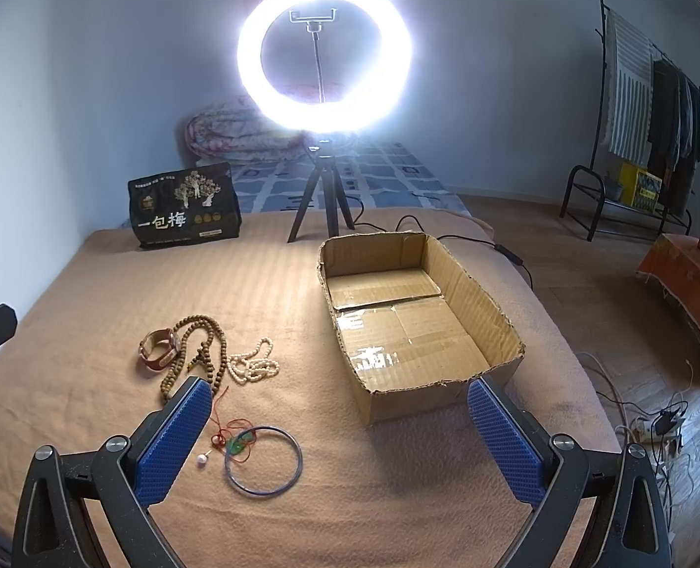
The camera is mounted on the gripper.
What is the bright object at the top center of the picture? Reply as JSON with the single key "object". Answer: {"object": "ring light"}
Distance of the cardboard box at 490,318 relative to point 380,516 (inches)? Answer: about 9.3 in
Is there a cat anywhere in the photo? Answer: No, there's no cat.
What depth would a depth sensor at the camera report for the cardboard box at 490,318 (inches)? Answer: about 12.5 in
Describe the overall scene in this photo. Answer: A two-jawed gripper with blue pads reaches over a bed-like surface covered with a tan blanket. On it are beaded jewelry, a bangle, an open cardboard box, a black printed package and a lit ring light on a tripod. Behind are folded bedding and a clothes rack standing on a wooden floor.
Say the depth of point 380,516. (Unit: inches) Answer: about 7.6 in
